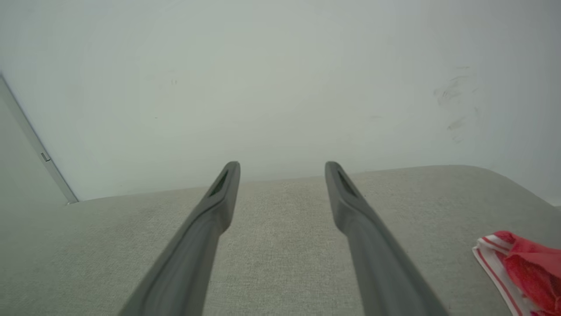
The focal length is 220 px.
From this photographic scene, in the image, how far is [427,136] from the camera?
1.915 ft

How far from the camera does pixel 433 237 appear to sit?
0.266 meters

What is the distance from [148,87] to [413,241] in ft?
2.454

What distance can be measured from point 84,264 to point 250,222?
0.881 feet

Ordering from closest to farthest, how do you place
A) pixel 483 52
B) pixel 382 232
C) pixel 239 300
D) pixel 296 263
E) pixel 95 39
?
pixel 382 232, pixel 239 300, pixel 296 263, pixel 483 52, pixel 95 39

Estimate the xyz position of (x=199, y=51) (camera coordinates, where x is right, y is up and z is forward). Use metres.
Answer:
(-0.217, 0.285, 0.578)

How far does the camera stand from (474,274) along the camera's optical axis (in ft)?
0.706

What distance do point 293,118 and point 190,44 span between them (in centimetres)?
34.2

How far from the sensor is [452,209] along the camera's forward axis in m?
0.306

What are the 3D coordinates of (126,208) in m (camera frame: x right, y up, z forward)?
(-0.349, -0.119, 0.482)

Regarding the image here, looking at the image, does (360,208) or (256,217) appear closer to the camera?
(360,208)

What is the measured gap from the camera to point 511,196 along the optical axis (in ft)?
1.033

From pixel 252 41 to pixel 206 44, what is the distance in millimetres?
127

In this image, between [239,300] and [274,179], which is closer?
[239,300]

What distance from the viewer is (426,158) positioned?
0.608m

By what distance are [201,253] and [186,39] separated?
650mm

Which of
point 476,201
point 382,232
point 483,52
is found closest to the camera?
point 382,232

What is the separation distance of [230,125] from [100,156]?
1.774 ft

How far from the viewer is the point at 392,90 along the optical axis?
1.805ft

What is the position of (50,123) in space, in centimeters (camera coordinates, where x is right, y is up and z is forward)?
(-84.7, 12.1, 75.2)

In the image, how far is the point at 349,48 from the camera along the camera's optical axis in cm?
52.5

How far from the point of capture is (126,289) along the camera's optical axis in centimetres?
26.9
